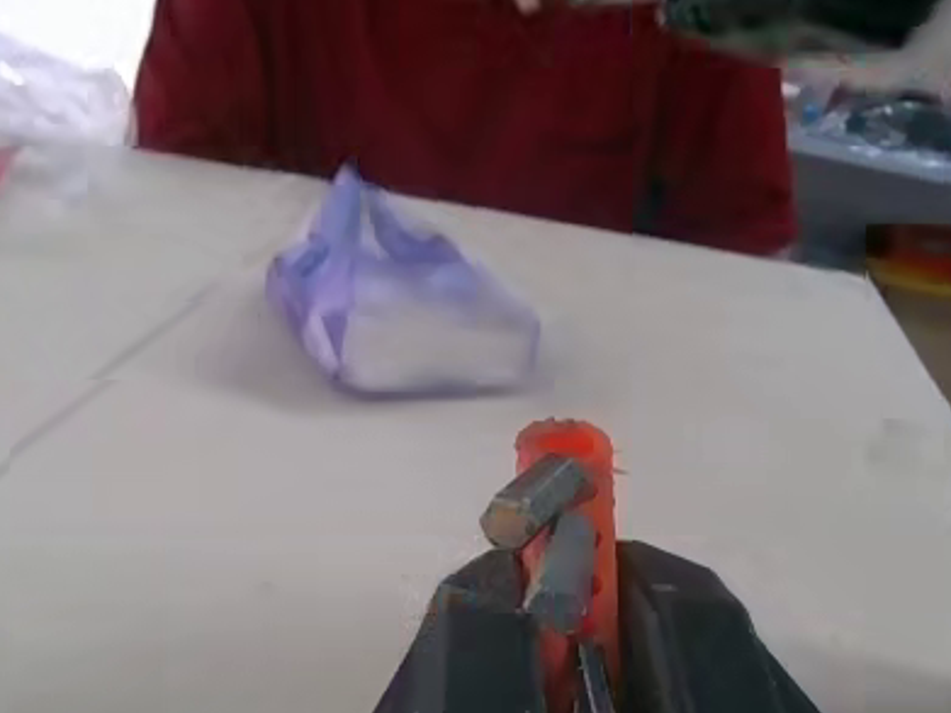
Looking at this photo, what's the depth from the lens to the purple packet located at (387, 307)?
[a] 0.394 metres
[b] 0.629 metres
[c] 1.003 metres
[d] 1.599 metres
[a]

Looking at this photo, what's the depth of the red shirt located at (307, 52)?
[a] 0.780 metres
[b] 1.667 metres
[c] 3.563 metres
[a]

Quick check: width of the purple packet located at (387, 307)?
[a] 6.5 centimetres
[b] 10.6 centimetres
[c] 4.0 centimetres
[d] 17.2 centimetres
[b]

